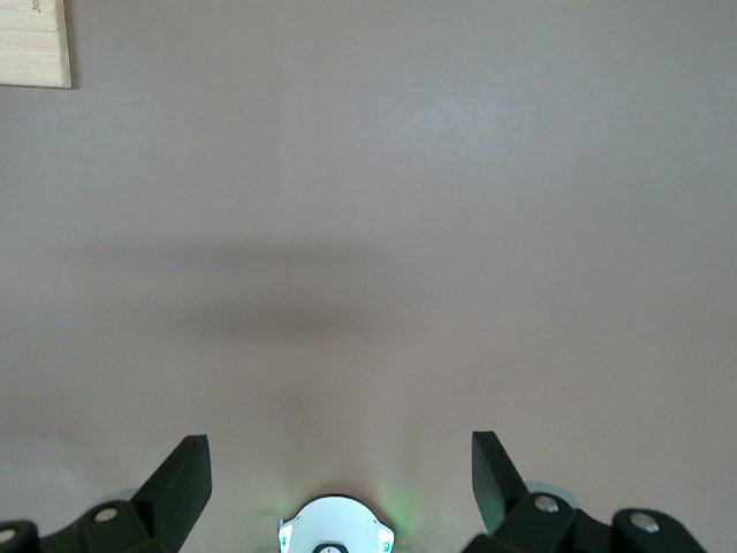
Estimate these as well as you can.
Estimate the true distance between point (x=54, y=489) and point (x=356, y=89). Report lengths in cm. Around 79.6 cm
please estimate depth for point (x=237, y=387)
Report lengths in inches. Around 26.8 in
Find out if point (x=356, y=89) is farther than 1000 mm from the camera No
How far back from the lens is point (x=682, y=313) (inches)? Around 25.1 in
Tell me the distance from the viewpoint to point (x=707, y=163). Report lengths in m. Around 0.589 m
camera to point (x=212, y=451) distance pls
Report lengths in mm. Around 708 mm
